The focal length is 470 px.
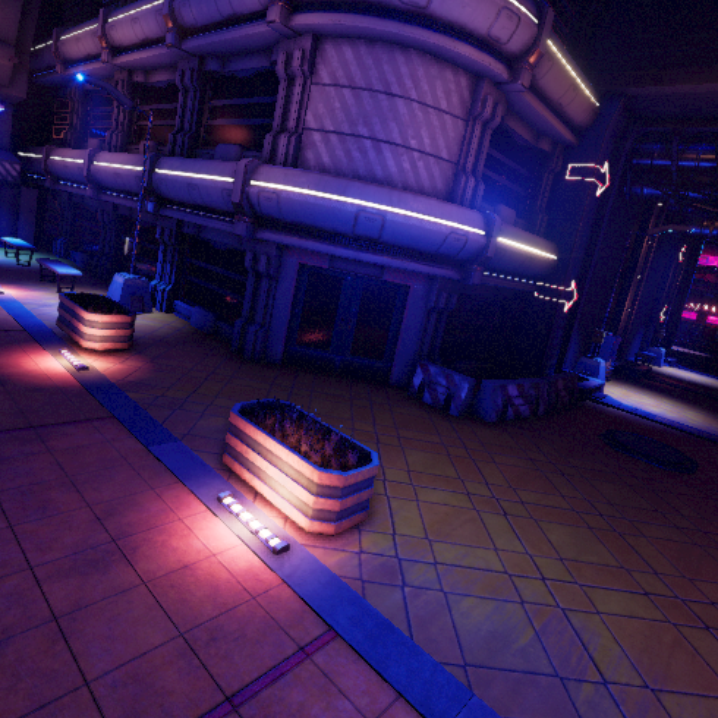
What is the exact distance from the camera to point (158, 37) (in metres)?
13.8

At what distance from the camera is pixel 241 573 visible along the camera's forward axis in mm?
4845

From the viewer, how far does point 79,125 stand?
19935 mm

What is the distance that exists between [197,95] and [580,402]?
14.9 meters

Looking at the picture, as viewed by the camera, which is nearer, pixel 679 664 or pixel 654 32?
pixel 679 664

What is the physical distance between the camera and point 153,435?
713cm

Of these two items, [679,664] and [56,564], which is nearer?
[56,564]

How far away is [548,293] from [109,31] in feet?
56.2

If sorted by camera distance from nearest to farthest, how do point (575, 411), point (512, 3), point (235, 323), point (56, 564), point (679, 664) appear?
point (56, 564) < point (679, 664) < point (512, 3) < point (235, 323) < point (575, 411)

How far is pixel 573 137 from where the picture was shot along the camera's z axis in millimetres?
13635

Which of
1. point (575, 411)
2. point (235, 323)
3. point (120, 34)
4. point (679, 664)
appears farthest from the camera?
point (120, 34)

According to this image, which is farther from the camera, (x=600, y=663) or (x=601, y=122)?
(x=601, y=122)

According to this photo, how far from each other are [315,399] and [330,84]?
705 centimetres

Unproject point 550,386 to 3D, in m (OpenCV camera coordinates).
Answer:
(5.15, 0.69, 12.54)

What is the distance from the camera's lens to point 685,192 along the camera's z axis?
640 inches

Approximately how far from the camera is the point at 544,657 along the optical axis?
4560mm

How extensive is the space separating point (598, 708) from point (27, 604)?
4838 mm

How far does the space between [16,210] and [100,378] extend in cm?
1733

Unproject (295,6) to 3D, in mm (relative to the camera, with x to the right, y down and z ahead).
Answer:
(-1397, -7778, 9840)

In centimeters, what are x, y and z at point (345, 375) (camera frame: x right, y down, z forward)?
(-34, 39, 1222)

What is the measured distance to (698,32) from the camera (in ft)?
38.3

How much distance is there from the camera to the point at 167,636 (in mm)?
4025

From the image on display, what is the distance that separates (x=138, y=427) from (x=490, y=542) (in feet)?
17.5
